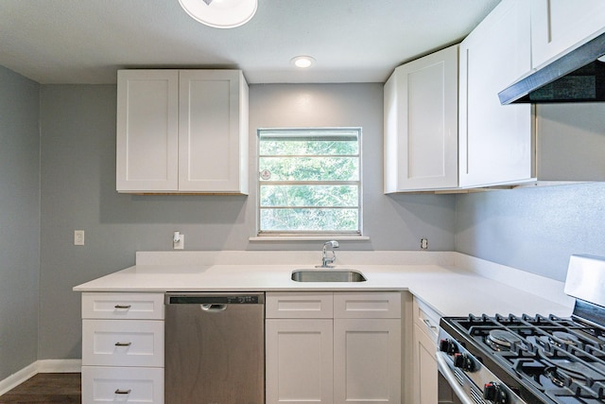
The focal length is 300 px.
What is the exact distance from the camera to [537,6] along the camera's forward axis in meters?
1.16

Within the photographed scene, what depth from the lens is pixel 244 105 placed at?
2.28 m

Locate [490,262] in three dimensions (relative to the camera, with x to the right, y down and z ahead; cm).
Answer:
(123, 40, 197)

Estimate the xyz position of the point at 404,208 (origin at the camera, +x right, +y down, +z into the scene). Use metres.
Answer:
(0.83, 0.05, 2.46)

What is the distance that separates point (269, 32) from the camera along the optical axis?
174 centimetres

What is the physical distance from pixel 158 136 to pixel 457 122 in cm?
198

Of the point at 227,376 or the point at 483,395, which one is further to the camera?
the point at 227,376

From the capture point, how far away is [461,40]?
1.81 metres

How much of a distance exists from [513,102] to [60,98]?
312 cm

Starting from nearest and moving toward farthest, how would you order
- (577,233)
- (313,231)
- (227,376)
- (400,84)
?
(577,233) → (227,376) → (400,84) → (313,231)

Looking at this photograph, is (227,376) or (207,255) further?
(207,255)

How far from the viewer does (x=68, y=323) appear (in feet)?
8.07

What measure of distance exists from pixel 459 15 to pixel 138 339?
8.33 feet

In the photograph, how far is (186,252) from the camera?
96.1 inches

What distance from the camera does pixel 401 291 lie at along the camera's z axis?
180 cm

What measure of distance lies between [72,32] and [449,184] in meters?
2.41

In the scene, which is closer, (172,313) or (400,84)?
(172,313)

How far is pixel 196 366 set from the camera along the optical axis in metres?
1.75

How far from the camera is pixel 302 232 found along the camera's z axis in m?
2.54

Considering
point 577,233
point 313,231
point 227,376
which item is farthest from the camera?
point 313,231

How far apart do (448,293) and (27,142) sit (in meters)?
3.19

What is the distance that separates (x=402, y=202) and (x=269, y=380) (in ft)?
5.25

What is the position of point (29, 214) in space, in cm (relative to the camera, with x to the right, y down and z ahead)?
(-216, 10, 238)
